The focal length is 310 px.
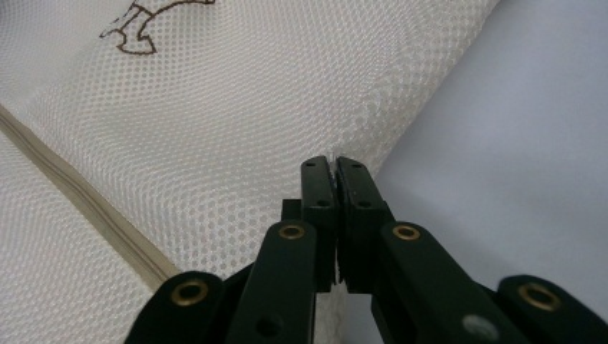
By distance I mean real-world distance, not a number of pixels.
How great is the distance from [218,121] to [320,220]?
0.112 m

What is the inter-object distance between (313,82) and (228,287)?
12.5 centimetres

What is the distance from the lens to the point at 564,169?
122 millimetres

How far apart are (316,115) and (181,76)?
0.098m

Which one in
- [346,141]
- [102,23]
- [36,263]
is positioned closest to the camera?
[346,141]

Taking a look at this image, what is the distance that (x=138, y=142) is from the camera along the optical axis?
17.3cm

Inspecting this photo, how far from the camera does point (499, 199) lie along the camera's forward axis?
122mm

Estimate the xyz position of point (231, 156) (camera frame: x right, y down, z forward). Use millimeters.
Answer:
(-35, -7, 151)

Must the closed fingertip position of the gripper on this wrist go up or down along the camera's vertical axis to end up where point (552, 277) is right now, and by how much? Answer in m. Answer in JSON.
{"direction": "down", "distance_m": 0.030}

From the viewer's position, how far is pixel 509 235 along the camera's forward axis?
11.6 cm

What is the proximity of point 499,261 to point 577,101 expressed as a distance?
80mm

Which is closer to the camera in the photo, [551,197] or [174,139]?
[551,197]

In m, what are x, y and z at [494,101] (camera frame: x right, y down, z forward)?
(0.087, -0.032, 0.141)

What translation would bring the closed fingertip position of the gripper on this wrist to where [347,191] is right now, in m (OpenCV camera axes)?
(0.003, -0.001, -0.028)

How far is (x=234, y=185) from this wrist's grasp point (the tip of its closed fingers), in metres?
0.044

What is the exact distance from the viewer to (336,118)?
0.468 ft

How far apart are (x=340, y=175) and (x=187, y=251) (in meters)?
0.070

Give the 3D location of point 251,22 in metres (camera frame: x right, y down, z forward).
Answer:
(-0.032, -0.094, 0.194)

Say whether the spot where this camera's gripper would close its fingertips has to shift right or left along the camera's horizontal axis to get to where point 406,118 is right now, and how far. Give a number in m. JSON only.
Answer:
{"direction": "right", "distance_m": 0.032}

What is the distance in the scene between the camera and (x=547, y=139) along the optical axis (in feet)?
0.421

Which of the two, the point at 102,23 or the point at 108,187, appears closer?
the point at 108,187

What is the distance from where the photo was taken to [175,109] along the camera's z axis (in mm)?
184

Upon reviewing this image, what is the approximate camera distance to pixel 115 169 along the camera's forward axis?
0.164 m

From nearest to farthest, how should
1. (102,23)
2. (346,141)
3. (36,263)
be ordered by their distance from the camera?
(346,141), (36,263), (102,23)

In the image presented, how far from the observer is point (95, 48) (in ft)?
0.699

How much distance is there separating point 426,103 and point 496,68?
0.124 ft
